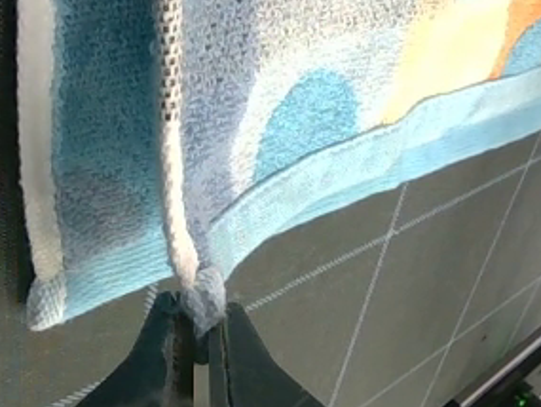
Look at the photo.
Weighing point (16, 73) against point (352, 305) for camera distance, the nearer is point (16, 73).
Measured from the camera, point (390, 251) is 28 centimeters away.
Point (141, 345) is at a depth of 11 centimeters.
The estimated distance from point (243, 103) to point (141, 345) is 7 centimeters.
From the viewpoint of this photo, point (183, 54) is 14 centimeters away.
